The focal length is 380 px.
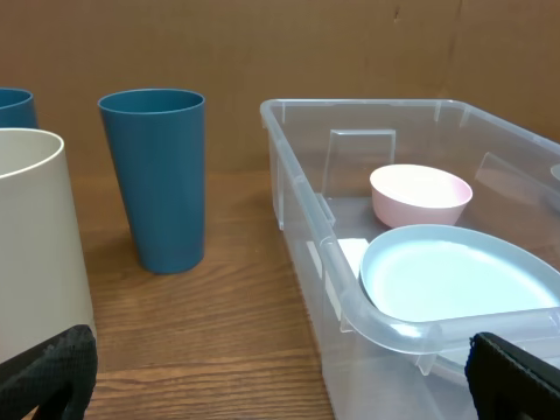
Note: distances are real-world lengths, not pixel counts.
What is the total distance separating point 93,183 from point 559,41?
755mm

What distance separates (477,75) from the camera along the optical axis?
1.968ft

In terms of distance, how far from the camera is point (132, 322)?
324mm

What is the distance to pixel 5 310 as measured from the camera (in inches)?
8.77

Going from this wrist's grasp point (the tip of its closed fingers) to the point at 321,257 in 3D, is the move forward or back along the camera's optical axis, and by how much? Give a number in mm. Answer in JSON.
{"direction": "forward", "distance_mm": 107}

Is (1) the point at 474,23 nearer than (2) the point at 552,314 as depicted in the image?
No

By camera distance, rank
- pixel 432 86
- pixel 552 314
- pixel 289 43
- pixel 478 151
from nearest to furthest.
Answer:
pixel 552 314
pixel 478 151
pixel 289 43
pixel 432 86

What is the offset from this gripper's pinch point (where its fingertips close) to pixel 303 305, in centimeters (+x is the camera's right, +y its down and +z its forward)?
(2.2, 5.3, 25.2)

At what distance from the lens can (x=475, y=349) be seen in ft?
0.30

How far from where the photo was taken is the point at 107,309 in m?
0.34

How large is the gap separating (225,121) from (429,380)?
1.569 ft

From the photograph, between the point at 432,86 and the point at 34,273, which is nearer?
the point at 34,273

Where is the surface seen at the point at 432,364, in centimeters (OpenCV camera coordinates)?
(6.4, 6.5, 15.8)

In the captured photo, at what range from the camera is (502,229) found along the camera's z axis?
426mm

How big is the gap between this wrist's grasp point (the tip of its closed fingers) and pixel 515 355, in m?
0.05

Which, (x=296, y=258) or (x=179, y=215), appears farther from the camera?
(x=296, y=258)

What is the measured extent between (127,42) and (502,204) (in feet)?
1.67

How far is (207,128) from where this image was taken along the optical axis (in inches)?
22.73

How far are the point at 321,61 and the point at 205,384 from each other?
457 mm

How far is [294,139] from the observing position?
0.48 meters

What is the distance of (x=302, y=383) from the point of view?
0.28m

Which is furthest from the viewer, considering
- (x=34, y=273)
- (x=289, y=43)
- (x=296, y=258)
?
(x=289, y=43)

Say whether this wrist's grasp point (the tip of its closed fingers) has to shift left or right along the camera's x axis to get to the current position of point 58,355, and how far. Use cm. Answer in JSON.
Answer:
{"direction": "left", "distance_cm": 4.7}

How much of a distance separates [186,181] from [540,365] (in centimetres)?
30.3

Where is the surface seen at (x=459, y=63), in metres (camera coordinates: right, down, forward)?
(0.280, -0.229, 0.586)

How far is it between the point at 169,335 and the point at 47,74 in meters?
0.41

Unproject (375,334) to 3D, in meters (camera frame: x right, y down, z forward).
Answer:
(0.039, 0.051, 0.154)
